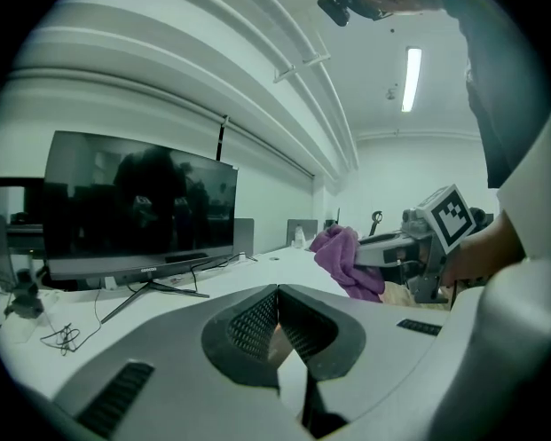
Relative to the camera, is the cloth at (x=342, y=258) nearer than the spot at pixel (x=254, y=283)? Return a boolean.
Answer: true
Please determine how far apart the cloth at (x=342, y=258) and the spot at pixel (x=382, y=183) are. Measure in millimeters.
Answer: ~3024 mm
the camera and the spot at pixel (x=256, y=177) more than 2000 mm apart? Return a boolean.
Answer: false
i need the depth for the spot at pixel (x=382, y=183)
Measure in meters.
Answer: ~2.229 m
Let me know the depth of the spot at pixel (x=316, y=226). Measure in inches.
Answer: ~66.9 in
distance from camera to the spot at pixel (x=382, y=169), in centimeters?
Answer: ~220.5 cm
